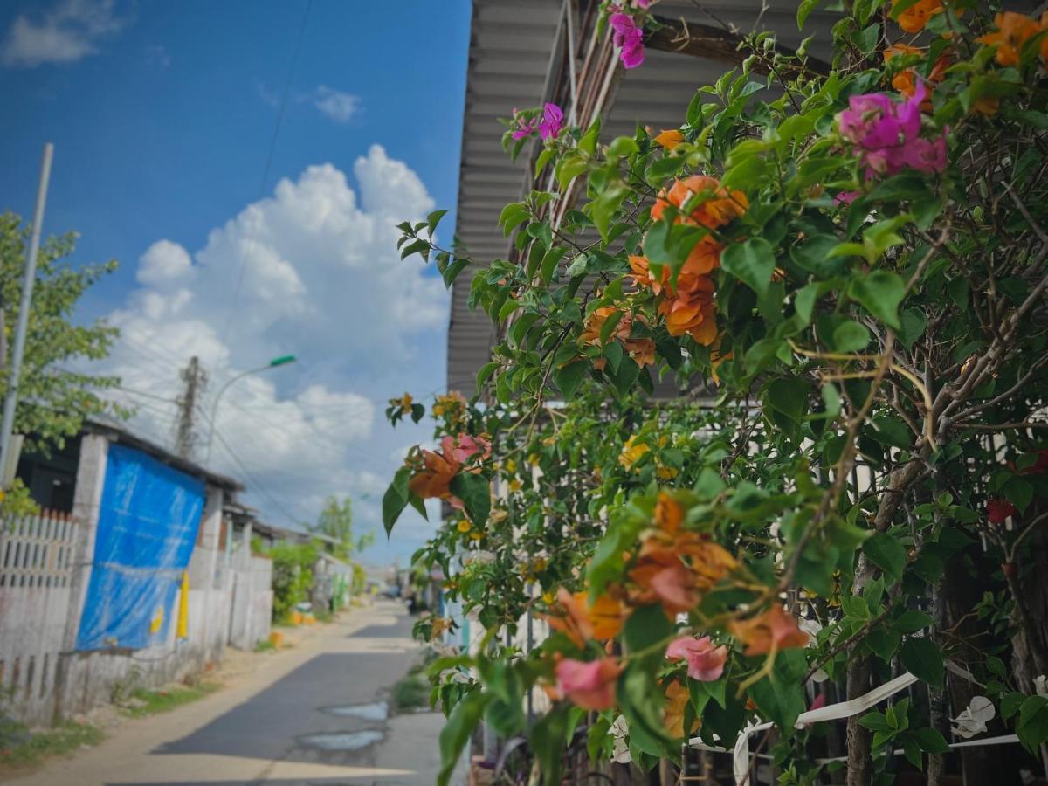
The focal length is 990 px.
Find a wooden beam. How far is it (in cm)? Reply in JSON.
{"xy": [718, 45], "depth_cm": 314.2}
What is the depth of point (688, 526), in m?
1.439
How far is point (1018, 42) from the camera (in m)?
1.752
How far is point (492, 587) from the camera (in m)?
3.717
